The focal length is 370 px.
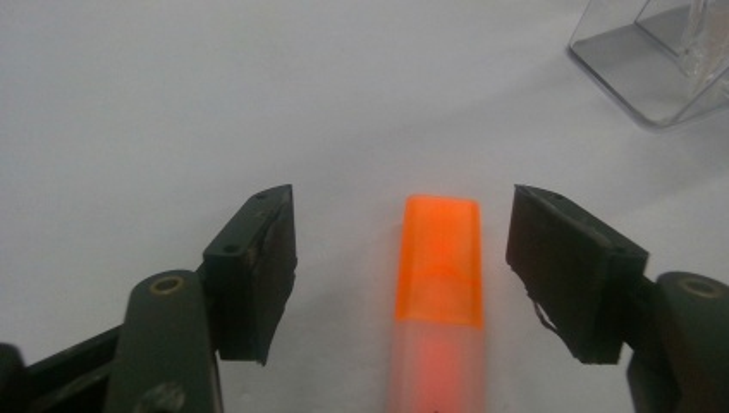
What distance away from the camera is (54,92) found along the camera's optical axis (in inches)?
6.74

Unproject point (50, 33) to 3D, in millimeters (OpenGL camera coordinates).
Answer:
(-163, 90, -192)

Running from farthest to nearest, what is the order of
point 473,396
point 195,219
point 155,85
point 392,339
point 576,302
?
point 155,85
point 195,219
point 392,339
point 473,396
point 576,302

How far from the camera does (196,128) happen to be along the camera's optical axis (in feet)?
0.52

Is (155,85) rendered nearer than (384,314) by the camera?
No

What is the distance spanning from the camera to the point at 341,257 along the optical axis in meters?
0.13

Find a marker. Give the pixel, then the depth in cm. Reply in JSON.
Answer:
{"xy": [439, 284], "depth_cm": 10.6}

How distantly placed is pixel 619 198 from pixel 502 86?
67 mm

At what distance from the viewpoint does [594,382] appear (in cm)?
10.7

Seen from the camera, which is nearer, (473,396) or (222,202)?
(473,396)

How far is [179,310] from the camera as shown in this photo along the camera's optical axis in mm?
59

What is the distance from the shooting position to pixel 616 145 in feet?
0.49

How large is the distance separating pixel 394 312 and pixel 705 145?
0.467ft

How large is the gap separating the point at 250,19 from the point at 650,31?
7.78 inches

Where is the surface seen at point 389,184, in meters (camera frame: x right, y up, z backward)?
(0.009, 0.008, -0.142)

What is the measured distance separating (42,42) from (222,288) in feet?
0.69

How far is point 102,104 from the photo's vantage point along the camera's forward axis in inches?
6.57

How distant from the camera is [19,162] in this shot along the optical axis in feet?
0.50
